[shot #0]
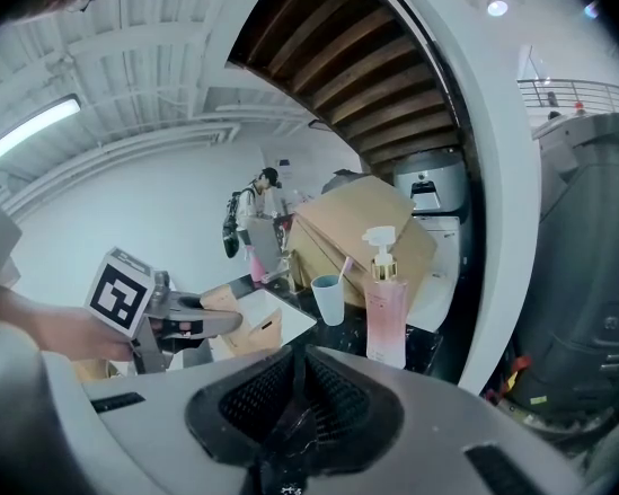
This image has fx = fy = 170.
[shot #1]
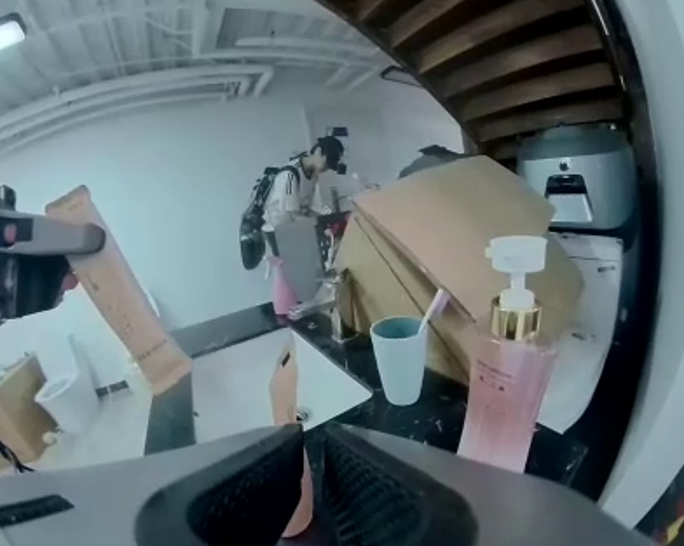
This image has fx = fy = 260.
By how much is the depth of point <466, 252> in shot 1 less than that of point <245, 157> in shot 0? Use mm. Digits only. 2167
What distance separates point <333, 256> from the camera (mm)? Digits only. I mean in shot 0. 477
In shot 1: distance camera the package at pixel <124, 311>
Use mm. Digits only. 191
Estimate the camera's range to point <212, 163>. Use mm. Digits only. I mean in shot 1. 2261
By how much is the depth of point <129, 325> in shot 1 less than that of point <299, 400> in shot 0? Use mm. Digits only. 51
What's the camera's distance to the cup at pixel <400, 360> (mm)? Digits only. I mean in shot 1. 354
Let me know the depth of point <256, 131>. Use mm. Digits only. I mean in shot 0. 2644
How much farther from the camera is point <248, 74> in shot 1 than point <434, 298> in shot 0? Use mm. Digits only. 1431
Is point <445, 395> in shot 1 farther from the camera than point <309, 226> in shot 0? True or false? False.
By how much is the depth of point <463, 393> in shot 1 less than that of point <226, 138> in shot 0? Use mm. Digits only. 1866
